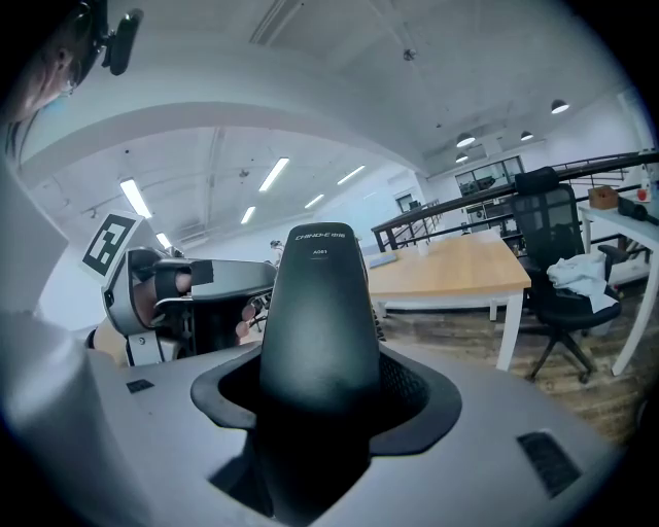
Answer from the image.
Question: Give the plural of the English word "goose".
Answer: geese

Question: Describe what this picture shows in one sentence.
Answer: A fisheye view shows a dark, tapered device labelled CHINO-E in the foreground, with a hand in a gripper-like device with a square marker on the left, and a wooden-topped table and a black office chair with a white cloth on it in a bright room.

Question: How far from the camera would you say the table near [453, 270] is (centimetres)? Tell me briefly.
Answer: 57.8cm, roughly.

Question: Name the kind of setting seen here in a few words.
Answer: a bright office or workshop space

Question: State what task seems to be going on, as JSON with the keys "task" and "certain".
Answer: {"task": "a person seems to be operating a hand-held gripper, but the exact task is unclear", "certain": false}

Question: How far does the camera sit from the point near [313, 308] (centimetres)? Tell me briefly.
Answer: The depth is 8.9cm.

Question: The spot at pixel [309, 120] is how far from the camera (centimetres)? Tell me briefly.
Answer: The camera is 111.9cm from the spot at pixel [309, 120].

